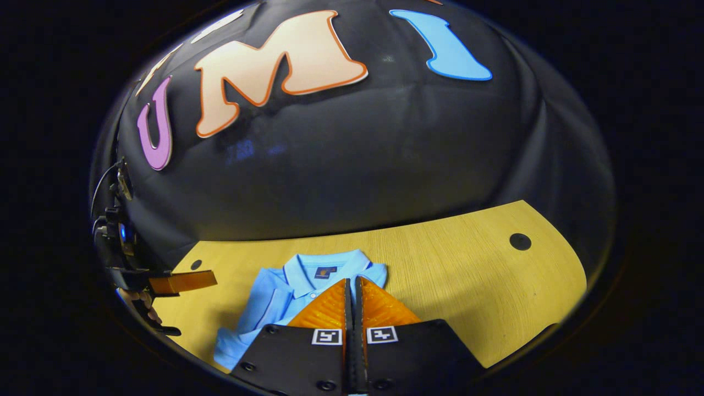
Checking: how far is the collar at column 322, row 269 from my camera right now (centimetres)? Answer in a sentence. The camera is separated from the collar at column 322, row 269 by 31 centimetres.
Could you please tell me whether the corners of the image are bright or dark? The corners of the image are dark, almost black.
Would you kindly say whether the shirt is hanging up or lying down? The shirt is lying down on the table.
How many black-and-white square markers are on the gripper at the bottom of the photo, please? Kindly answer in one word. Two
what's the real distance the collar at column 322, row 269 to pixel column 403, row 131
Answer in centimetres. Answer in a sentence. The real-world distance between the collar at column 322, row 269 and pixel column 403, row 131 is approximately 32 centimetres.
